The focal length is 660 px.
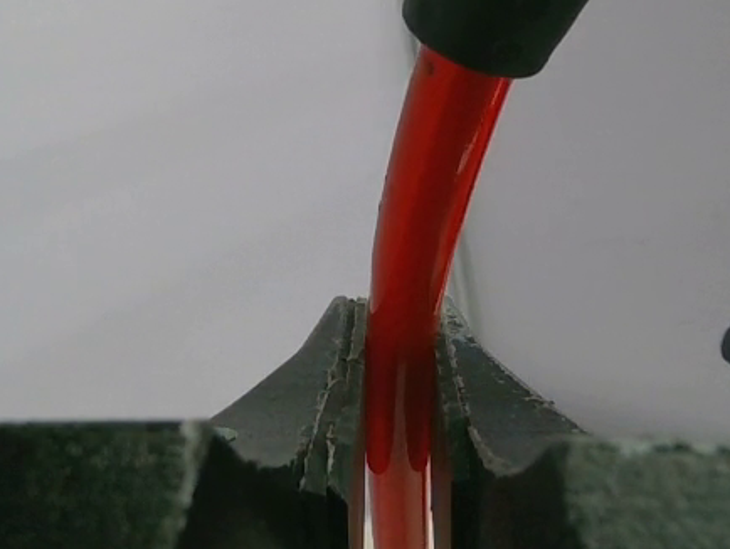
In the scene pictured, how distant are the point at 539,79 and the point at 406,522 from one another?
749 millimetres

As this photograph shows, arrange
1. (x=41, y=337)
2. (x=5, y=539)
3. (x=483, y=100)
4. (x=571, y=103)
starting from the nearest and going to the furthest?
(x=5, y=539), (x=483, y=100), (x=41, y=337), (x=571, y=103)

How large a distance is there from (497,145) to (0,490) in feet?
2.87

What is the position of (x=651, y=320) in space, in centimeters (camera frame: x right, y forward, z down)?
(36.5, 82.3, 5.9)

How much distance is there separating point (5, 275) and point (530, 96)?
60.2 cm

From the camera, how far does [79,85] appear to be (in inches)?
22.52

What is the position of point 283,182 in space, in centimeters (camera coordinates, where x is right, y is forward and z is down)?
(-9.1, 74.6, -10.4)

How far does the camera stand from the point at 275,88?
72.0 cm

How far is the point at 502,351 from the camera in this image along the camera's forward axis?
101.9 cm

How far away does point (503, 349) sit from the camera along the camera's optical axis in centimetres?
101.6

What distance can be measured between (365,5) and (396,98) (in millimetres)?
124

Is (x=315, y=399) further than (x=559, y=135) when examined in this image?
No

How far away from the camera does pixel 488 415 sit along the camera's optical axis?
0.271 feet

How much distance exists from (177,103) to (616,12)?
1.560 ft

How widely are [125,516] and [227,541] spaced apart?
16 millimetres

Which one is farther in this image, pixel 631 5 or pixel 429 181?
pixel 631 5

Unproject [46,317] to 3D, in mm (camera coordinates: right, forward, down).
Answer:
(-273, 581, 36)

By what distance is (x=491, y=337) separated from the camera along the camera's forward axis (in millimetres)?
1020

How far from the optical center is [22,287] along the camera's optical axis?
0.56 meters

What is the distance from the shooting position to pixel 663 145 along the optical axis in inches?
28.34

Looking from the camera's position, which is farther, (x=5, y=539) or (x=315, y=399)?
(x=315, y=399)

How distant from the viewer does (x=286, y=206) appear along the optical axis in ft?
2.48

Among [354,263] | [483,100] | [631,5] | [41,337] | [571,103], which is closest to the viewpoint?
[483,100]
